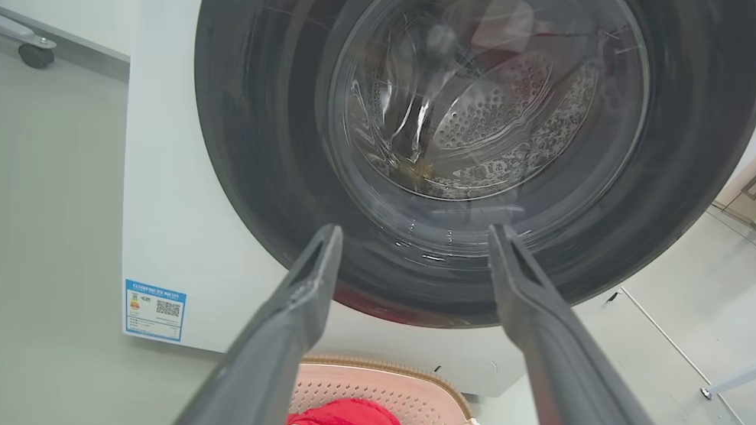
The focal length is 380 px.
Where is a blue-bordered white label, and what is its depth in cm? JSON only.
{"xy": [154, 304], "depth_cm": 47.1}
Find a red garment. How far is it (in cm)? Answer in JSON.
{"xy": [355, 423], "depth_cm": 47.5}
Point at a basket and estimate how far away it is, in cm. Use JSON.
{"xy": [420, 397], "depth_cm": 52.3}
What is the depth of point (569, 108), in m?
0.363
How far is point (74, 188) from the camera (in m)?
0.655
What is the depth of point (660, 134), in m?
0.345
